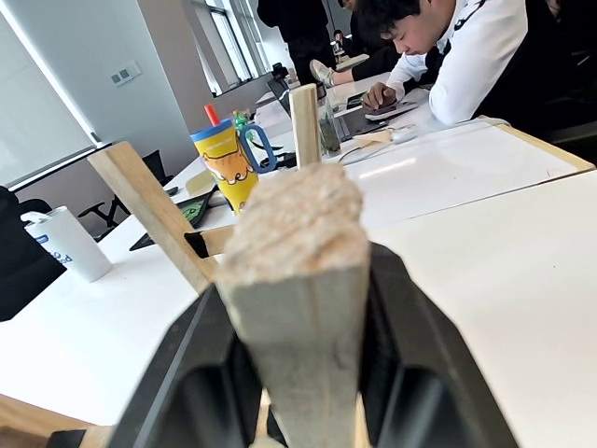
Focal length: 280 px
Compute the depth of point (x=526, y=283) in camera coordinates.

About 0.269 m

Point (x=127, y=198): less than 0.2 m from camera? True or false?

True

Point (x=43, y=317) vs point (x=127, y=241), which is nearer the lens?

Point (x=43, y=317)

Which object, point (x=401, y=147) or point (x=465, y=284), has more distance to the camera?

Point (x=401, y=147)

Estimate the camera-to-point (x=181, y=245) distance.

About 0.164 m

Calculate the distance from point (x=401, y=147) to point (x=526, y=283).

About 0.468 m

